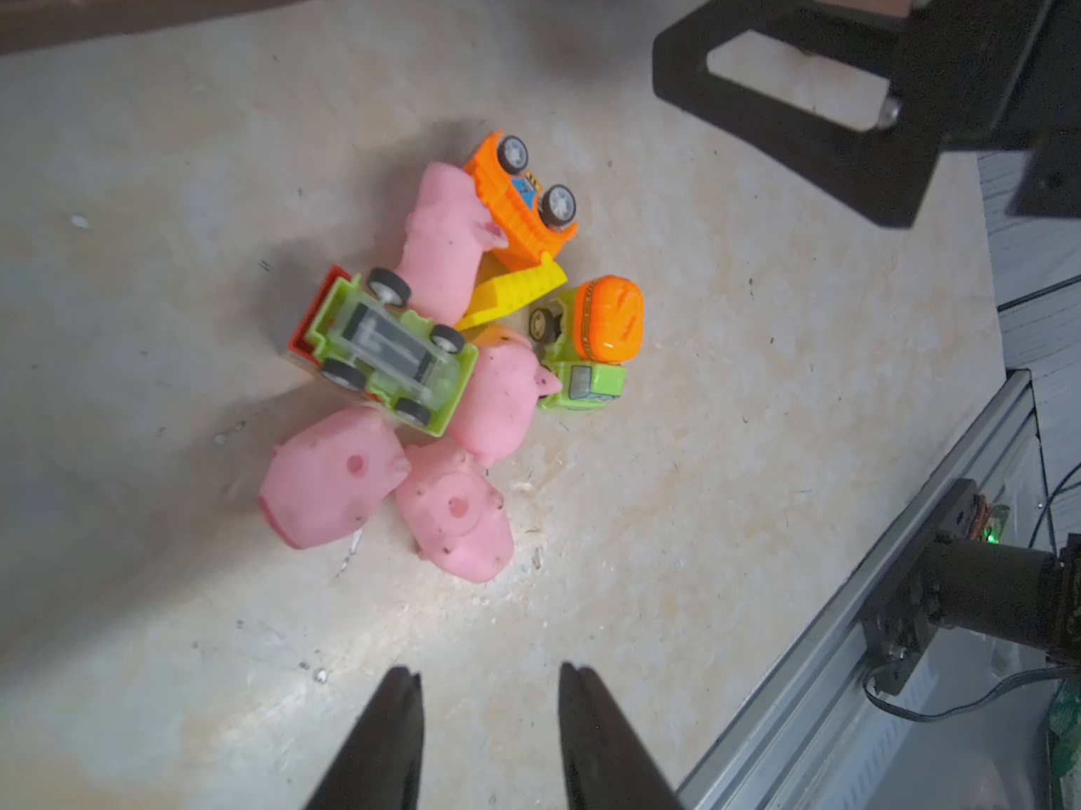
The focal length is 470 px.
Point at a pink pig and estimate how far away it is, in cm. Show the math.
Location: (454, 232)
Edges: (424, 315), (475, 185)
Apparent size = √((475 − 424)² + (315 − 185)²) = 140 px
Actual size ≈ 4.1 cm
Distance from the camera = focal length × actual size ÷ apparent size = 470 × 4.1 ÷ 140 = 13.8 cm
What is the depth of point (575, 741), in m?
0.078
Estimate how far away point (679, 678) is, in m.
0.238
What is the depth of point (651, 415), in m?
0.229
